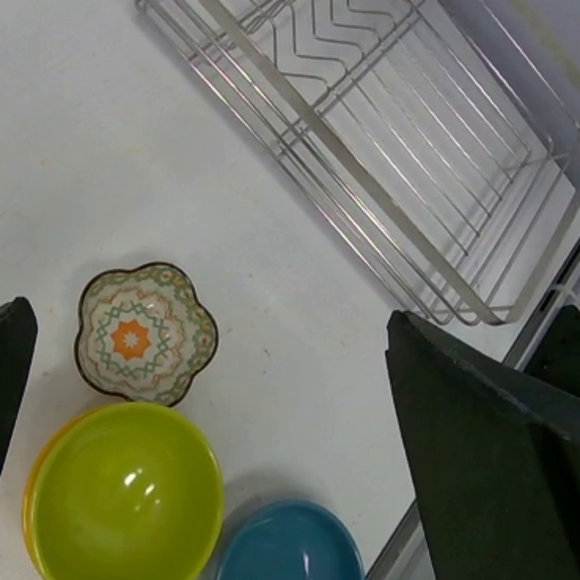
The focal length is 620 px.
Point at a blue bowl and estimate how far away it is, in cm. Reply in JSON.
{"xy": [290, 565], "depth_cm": 44.4}
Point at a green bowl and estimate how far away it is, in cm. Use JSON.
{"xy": [121, 502], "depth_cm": 37.8}
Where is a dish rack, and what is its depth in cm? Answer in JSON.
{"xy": [304, 14], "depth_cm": 59.4}
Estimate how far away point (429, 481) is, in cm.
11.6
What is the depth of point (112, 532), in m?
0.37
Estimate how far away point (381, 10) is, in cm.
64.3
